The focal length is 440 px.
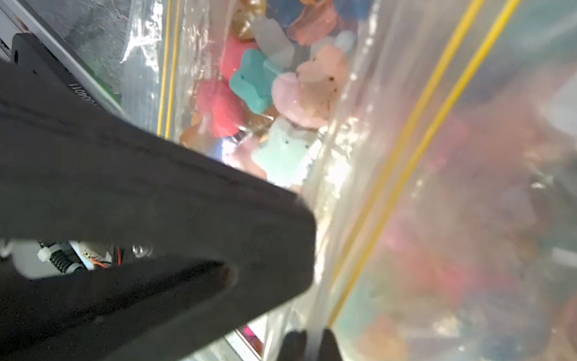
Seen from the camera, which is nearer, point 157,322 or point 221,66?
point 157,322

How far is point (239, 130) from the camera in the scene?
0.559 ft

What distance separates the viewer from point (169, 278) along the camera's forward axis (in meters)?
0.080

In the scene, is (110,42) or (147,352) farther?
(110,42)

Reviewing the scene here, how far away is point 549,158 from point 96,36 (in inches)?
9.86

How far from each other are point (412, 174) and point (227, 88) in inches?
3.22

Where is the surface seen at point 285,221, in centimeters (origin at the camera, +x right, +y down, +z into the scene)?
(0.0, 0.6, 7.5)

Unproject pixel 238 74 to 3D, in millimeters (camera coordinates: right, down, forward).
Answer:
(-18, -37, 159)

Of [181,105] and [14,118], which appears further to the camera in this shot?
[181,105]

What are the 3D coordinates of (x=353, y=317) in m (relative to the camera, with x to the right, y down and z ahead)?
(0.022, 0.041, 0.151)

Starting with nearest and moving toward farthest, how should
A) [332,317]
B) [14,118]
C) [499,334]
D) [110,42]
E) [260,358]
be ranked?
1. [14,118]
2. [499,334]
3. [332,317]
4. [260,358]
5. [110,42]

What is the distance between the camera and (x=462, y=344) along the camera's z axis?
0.429ft

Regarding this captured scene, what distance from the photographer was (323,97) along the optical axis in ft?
0.435

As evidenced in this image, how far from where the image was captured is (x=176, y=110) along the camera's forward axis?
7.89 inches

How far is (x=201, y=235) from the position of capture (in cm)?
6.9

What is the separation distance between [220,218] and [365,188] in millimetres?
72

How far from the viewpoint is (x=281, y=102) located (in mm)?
146

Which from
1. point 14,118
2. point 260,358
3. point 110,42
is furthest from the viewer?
point 110,42

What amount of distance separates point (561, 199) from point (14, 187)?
112 mm

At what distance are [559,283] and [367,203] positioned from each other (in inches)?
2.04

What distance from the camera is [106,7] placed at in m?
0.248

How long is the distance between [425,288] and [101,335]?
0.090m

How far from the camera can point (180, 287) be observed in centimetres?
7.7
